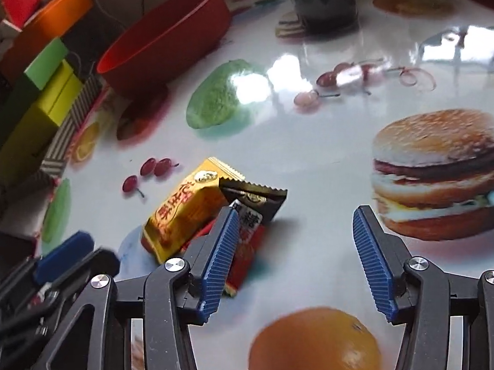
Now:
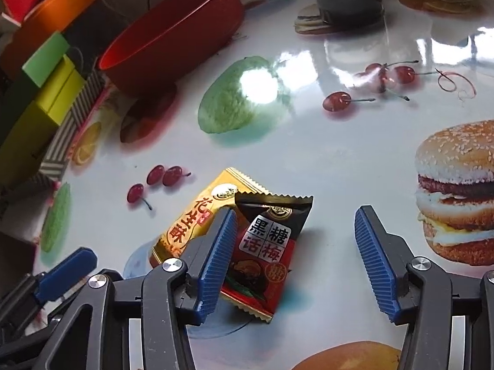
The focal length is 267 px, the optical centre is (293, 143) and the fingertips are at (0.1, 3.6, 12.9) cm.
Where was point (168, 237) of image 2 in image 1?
[156, 216]
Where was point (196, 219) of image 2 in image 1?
[180, 199]
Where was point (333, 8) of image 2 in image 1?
[309, 13]
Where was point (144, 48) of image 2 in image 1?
[138, 53]
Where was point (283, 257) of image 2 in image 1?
[252, 239]
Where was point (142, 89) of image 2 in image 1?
[136, 91]
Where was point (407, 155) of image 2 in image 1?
[366, 142]
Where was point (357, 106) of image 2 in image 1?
[324, 101]
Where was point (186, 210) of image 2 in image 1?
[172, 193]
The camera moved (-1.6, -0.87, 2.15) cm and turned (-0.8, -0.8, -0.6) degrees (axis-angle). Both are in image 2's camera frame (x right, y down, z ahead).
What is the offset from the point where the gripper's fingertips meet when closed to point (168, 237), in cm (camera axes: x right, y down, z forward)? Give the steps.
In image 1: (156, 216)
Lens distortion: large, but it has little effect on this depth
With the camera's turn undone = (156, 216) rotated by (0.8, 0.8, 0.6) degrees = (160, 210)
Shift in y = 210 - 237 = -27 px
Pixels from centre = 210 - 143 = 67 px
Depth = (focal length * move down - pixels from centre * move ahead) / shift = (267 * (-0.87) - 67 * 2.15) / (-27) = (-232.29 - 144.05) / (-27) = -376.34 / (-27) = 13.9 cm
Right of the camera ≈ -7.4 cm
Down from the camera ≈ 5.6 cm
Offset = (right, down, depth) - fingertips = (-7.4, 5.6, 13.9) - (0.1, 3.6, 12.9) = (-7.5, 2.0, 1.0) cm
Would closing now pinch that exact spot? no
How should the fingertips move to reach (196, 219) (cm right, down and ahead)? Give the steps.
In image 1: (180, 199)
Lens distortion: large, but it has little effect on this depth
With the camera's turn undone = (180, 199) rotated by (0.8, 0.8, 0.6) degrees = (184, 194)
Shift in y = 194 - 219 = -25 px
Pixels from centre = 194 - 143 = 51 px
Depth = (focal length * move down - pixels from centre * move ahead) / shift = (267 * (-0.87) - 51 * 2.15) / (-25) = (-232.29 - 109.65) / (-25) = -341.94 / (-25) = 13.7 cm
Right of the camera ≈ -5.4 cm
Down from the camera ≈ 4.2 cm
Offset = (right, down, depth) - fingertips = (-5.4, 4.2, 13.7) - (0.1, 3.6, 12.9) = (-5.5, 0.6, 0.8) cm
Would closing now pinch that exact spot? no
